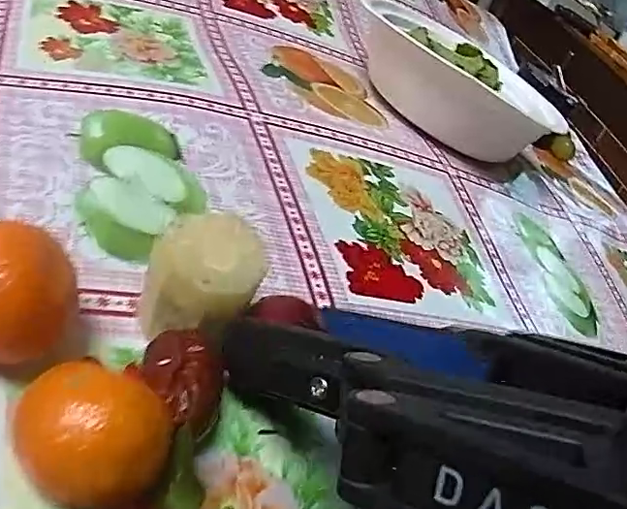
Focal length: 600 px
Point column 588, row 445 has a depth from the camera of 8.6 cm.
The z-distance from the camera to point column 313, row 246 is 23.4 cm.
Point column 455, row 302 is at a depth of 25.9 cm.
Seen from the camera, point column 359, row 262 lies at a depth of 24.2 cm.
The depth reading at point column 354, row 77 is 39.8 cm.
